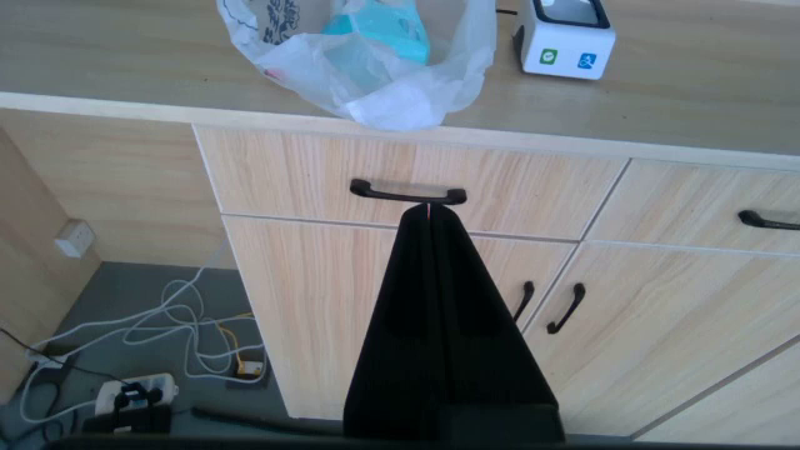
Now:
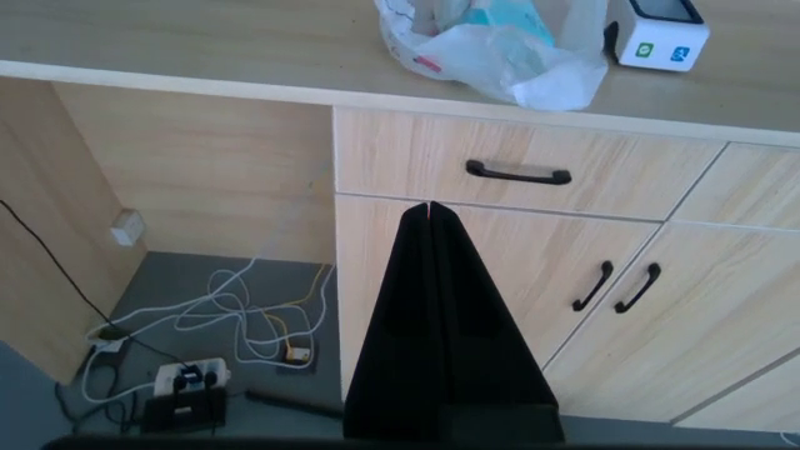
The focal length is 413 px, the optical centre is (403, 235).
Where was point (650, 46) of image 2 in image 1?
[554, 53]
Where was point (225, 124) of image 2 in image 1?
[161, 131]
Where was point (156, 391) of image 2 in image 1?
[97, 410]
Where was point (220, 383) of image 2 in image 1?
[165, 400]
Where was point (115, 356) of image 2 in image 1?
[58, 373]
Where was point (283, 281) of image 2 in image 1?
[239, 291]
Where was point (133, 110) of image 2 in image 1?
[61, 118]
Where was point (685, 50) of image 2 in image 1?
[592, 57]
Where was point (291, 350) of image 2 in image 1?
[243, 364]
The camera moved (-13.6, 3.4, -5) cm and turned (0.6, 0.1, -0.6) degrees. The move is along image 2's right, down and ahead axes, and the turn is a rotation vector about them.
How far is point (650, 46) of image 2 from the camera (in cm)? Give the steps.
Same point in image 1: (554, 53)
Lens distortion: small
With the camera's turn undone = (554, 53) rotated by (-0.6, -0.1, 0.6) degrees = (554, 60)
Shift in x = 554 - 650 = -96 px
Pixels from centre = 554 - 403 = 151 px
Depth = (focal length * move right - pixels from centre * move ahead) / shift = (413 * (-13.6) - 151 * (-5)) / (-96) = (-5616.8 - (-755)) / (-96) = -4861.8 / (-96) = 50.6 cm
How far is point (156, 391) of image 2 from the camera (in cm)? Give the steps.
Same point in image 1: (97, 410)
Lens distortion: small
With the camera's turn undone = (97, 410) rotated by (-0.6, -0.1, 0.6) degrees = (93, 412)
Shift in x = 93 - 156 = -63 px
Pixels from centre = 93 - 403 = -310 px
Depth = (focal length * move right - pixels from centre * move ahead) / shift = (413 * (-13.6) - (-310) * (-5)) / (-63) = (-5616.8 - 1550) / (-63) = -7166.8 / (-63) = 113.8 cm
